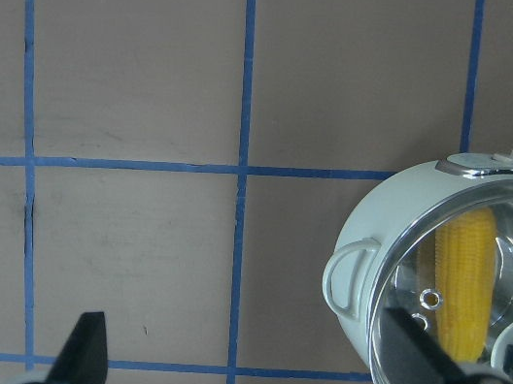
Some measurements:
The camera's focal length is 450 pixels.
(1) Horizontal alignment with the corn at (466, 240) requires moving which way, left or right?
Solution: Right.
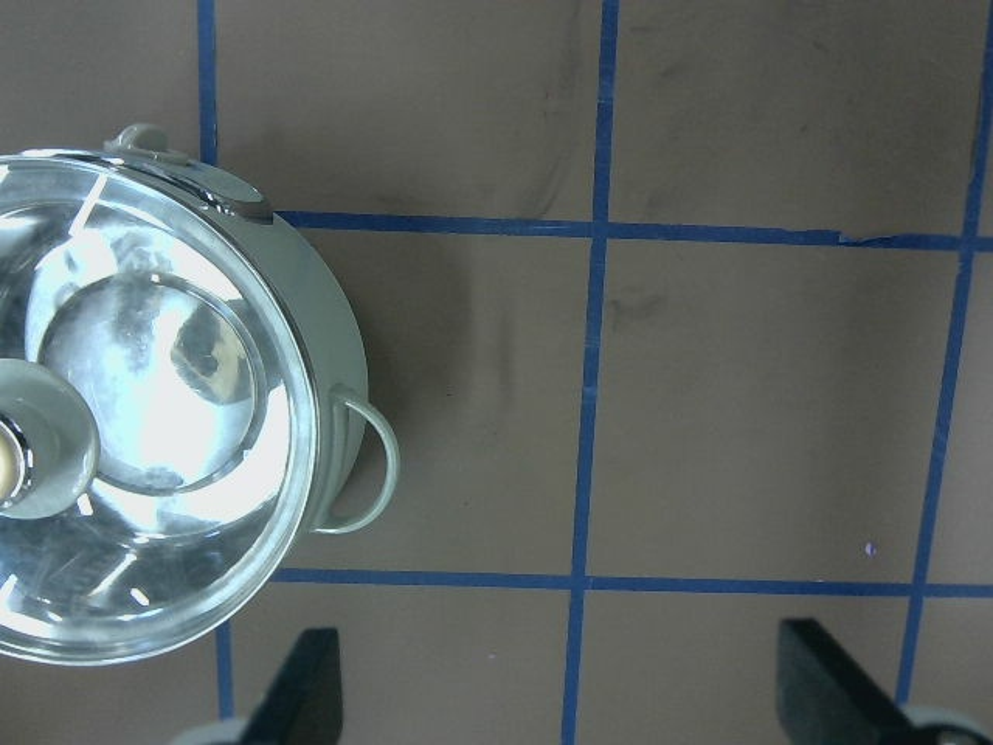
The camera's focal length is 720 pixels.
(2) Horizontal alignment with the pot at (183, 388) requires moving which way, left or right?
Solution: Left.
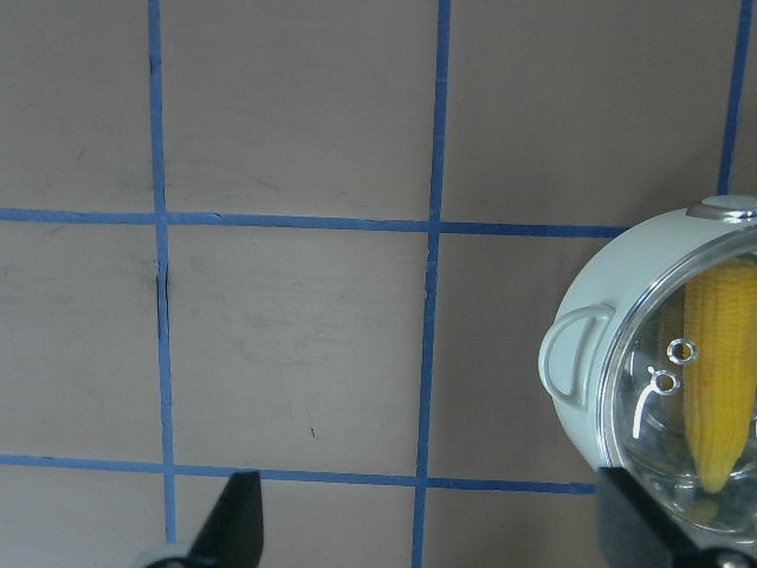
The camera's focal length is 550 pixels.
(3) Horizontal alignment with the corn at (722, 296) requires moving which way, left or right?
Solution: Right.
